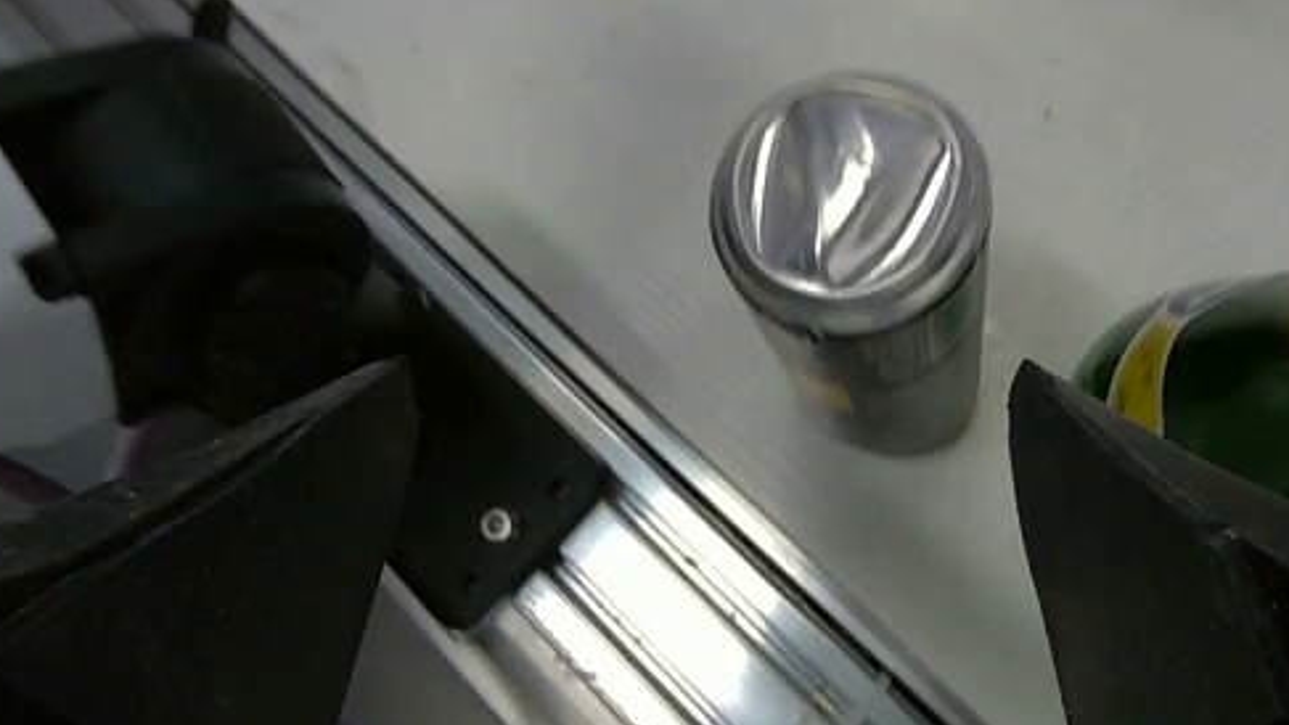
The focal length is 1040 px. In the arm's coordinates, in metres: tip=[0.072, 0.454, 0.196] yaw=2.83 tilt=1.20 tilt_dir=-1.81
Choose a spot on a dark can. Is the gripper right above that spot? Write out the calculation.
Dark can: pixel (895, 366)
Going straight down, the gripper lands at: (844, 507)
Offset right in the picture: about 0.023 m
Offset up in the picture: about 0.020 m
Picture right, in the arm's axes = (cos(yaw), sin(yaw)) = (cos(2.83), sin(2.83)) = (-0.952, 0.307)
Picture up, in the arm's axes = (-sin(yaw), cos(yaw)) = (-0.307, -0.952)
Move = offset right * picture right + offset up * picture up = 0.023 * (-0.952, 0.307) + 0.020 * (-0.307, -0.952) = (-0.028, -0.012) m
Goal = tip + move = (0.072, 0.454) + (-0.028, -0.012) = (0.044, 0.442) m
Length of the move = sqrt((-0.028)^2 + (-0.012)^2) = 0.030 m
Lined up (within 0.02 m)? 0.030 >= 0.02, so no
